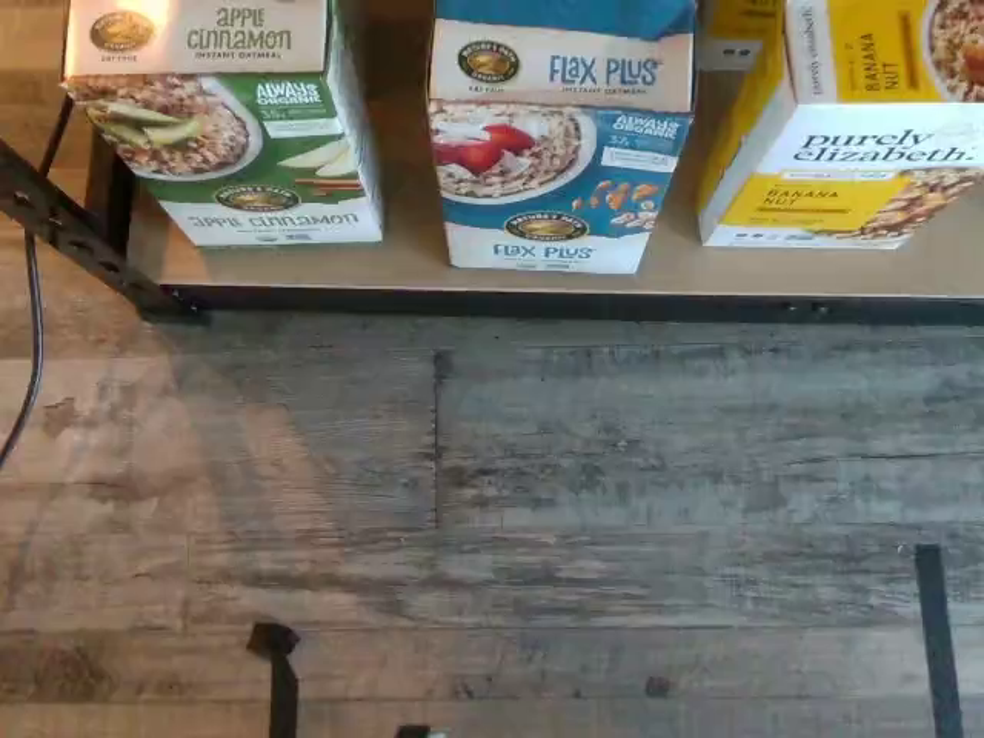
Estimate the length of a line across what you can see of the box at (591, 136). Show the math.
Physical size ≈ 12.1 cm
Endpoints: (432, 136), (684, 136)
Size in the image = 684 - 432 = 252 px
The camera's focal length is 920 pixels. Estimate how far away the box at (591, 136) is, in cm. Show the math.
Distance = focal length * physical size / size in the image = 920 * 12.1 / 252 = 44.2 cm
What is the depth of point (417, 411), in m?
0.683
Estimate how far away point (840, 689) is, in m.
0.641
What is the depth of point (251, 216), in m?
0.568
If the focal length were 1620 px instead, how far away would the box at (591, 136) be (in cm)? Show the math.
Distance = focal length * physical size / size in the image = 1620 * 12.1 / 252 = 77.8 cm
